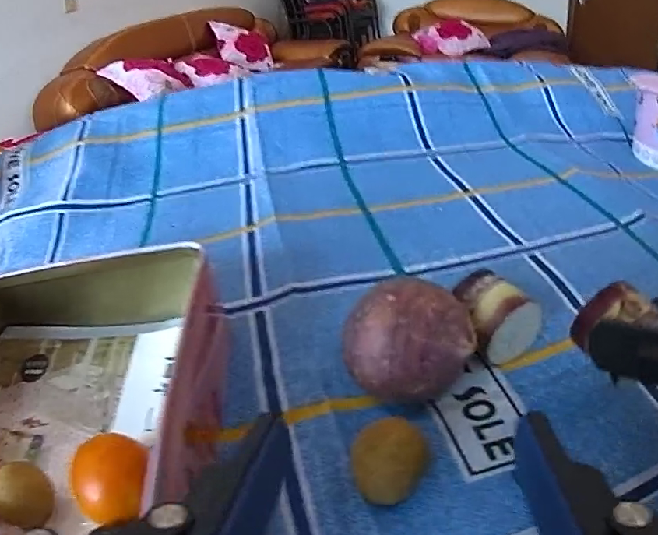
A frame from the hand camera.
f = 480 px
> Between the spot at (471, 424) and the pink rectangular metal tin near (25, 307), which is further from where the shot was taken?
The pink rectangular metal tin near (25, 307).
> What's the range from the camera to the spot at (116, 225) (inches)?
About 13.3 inches.
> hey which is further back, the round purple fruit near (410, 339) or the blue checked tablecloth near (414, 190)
The blue checked tablecloth.
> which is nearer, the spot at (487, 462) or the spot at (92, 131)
The spot at (487, 462).
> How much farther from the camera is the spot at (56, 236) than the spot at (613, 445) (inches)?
About 7.1 inches.
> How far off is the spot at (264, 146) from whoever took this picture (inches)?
About 15.4 inches.
